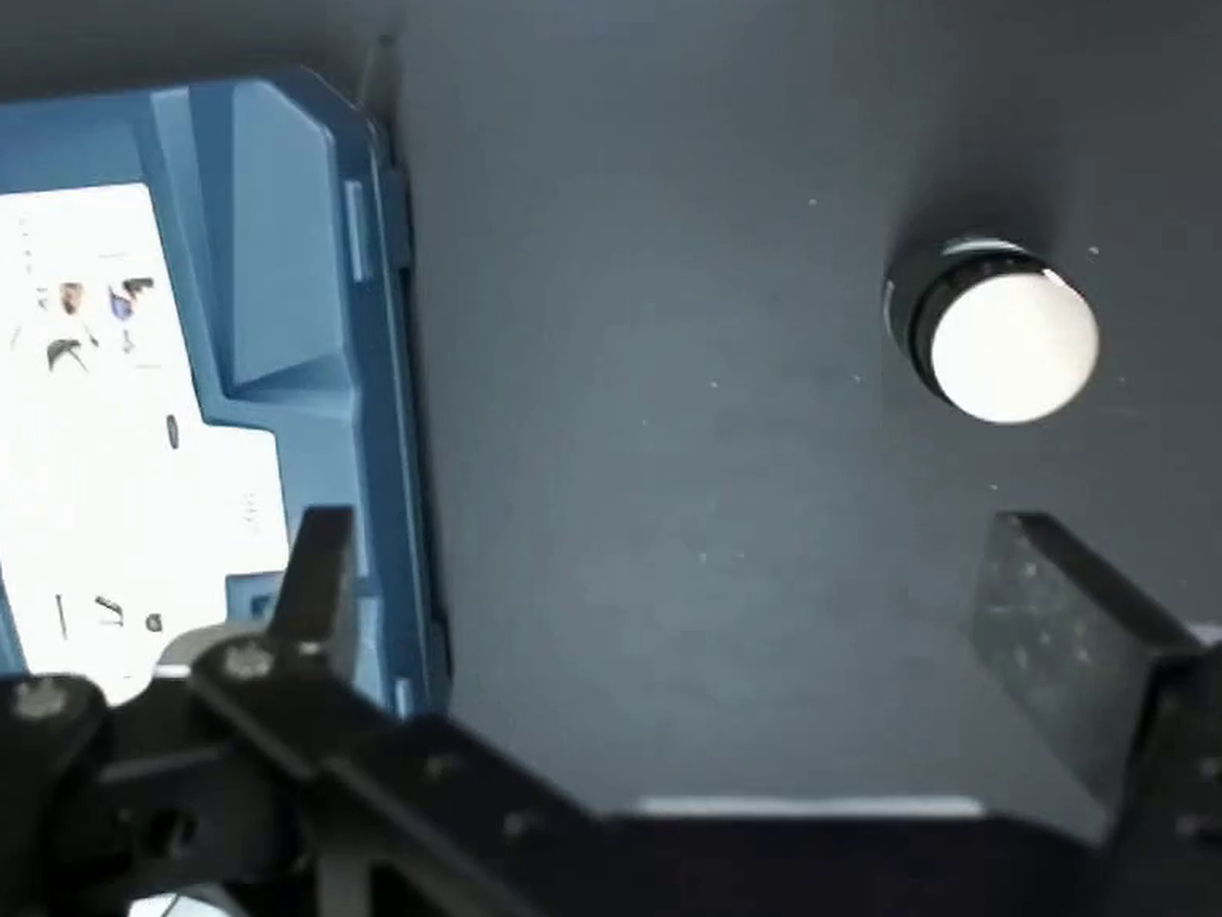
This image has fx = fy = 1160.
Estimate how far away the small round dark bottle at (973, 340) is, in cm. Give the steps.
Actual span ≈ 6.0 cm
Endpoints: (929, 390), (1045, 261)
Span in pixels = √((1045 − 929)² + (390 − 261)²) = 173 px
Depth = focal length × actual span ÷ span in pixels = 1160 × 6.0 ÷ 173 = 40.2 cm
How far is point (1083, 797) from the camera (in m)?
0.577
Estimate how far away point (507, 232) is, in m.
0.562
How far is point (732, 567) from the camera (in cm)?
58.3
